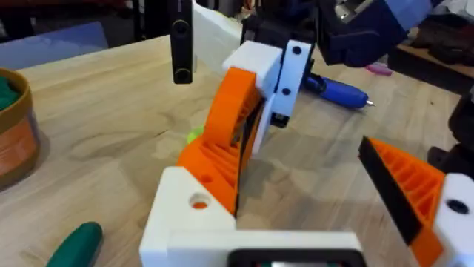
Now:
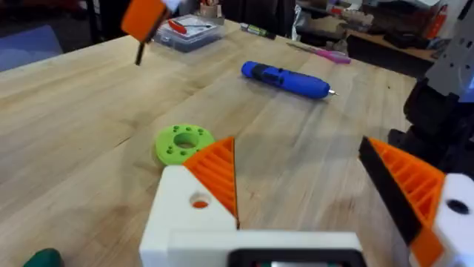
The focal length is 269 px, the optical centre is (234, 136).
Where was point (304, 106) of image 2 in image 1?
[340, 115]
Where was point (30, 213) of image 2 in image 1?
[77, 189]
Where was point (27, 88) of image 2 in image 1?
[79, 76]
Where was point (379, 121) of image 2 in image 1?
[419, 136]
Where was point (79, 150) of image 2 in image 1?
[122, 136]
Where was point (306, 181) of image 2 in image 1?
[338, 189]
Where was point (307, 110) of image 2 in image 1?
[343, 120]
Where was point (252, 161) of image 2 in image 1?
[284, 164]
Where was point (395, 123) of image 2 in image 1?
[436, 140]
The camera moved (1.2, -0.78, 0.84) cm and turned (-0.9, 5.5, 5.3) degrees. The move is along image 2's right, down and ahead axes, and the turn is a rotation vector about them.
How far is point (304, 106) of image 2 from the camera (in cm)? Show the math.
In image 1: (340, 115)
Lens distortion: small
With the camera's turn undone = (340, 115) rotated by (0.9, -5.5, -5.3) degrees = (309, 103)
Disparity in x = 309 - 304 = 5 px, too small to triangulate
Depth by eye ≈ 58.4 cm
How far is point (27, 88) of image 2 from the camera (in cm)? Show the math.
In image 1: (79, 76)
Lens distortion: small
With the camera's turn undone = (79, 76) rotated by (0.9, -5.5, -5.3) degrees = (36, 84)
Disparity in x = 36 - 27 = 9 px, too small to triangulate
Depth by eye ≈ 48.1 cm
